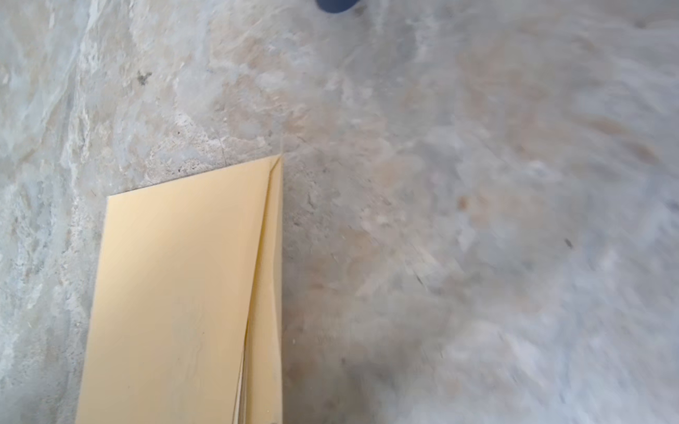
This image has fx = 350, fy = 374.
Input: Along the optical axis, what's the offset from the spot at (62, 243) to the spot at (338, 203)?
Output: -2.7 cm
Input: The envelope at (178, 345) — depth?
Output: 15.5 cm
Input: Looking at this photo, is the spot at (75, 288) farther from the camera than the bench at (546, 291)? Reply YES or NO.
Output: YES
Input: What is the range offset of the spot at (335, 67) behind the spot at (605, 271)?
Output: 3.4 cm
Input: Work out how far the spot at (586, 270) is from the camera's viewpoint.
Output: 13.6 cm
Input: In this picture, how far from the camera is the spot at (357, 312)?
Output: 14.6 cm
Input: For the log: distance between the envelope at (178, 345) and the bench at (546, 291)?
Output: 15.4 cm
